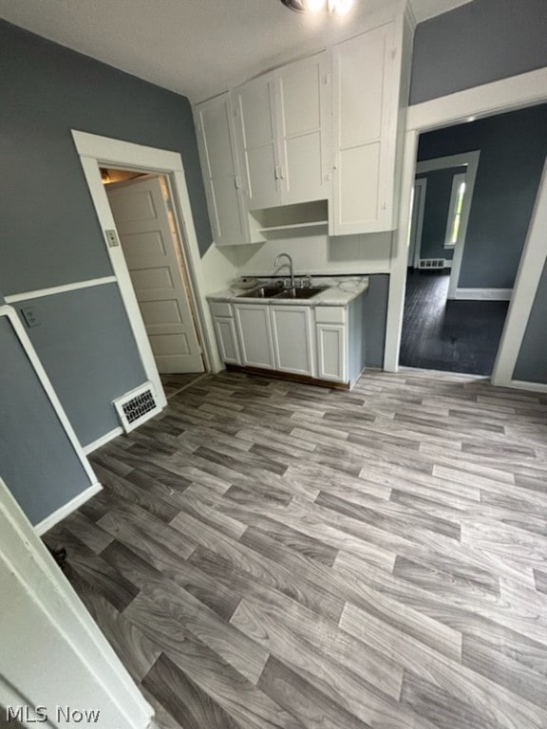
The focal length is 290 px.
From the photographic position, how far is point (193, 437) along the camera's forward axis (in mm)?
2340

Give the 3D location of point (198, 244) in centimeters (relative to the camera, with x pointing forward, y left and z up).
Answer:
(296, 75, 121)

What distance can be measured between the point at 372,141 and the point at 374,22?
0.63 metres

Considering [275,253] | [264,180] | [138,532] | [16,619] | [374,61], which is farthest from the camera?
[275,253]

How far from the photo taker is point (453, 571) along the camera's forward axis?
1292 millimetres

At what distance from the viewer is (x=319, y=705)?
0.97 metres

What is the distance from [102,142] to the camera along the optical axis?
2.10m

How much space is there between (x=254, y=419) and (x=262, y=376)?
0.80 meters

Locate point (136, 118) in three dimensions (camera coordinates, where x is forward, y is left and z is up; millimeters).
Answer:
(2309, 1074, 1929)

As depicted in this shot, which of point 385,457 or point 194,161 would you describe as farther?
point 194,161

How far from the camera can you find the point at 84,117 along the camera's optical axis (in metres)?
2.01

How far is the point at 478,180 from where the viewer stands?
14.4 feet

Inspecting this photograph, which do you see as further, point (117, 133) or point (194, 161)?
point (194, 161)

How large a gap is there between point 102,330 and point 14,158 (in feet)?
3.67

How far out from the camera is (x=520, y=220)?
4.31m

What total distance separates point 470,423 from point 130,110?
348 cm

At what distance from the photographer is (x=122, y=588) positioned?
136 cm

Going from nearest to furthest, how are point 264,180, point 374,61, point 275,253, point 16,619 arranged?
point 16,619 → point 374,61 → point 264,180 → point 275,253

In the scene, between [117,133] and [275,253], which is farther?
[275,253]

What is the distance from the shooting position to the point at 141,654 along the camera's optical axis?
1134mm

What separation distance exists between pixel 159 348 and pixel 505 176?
17.6 ft

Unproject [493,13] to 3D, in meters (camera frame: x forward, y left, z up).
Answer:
(1.81, -1.35, 2.15)

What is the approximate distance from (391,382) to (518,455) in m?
1.10
